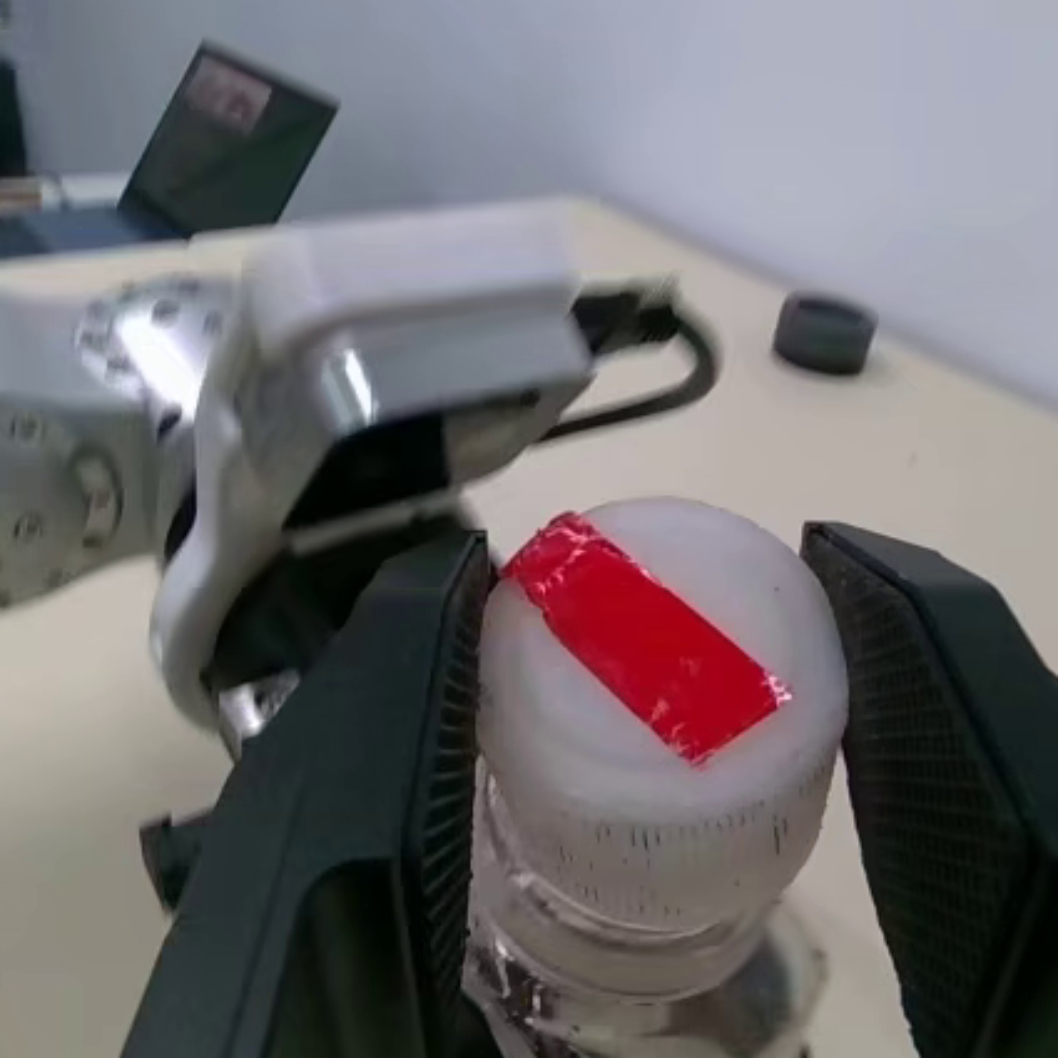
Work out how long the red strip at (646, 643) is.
2.6 cm
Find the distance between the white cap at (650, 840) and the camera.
7.9 cm
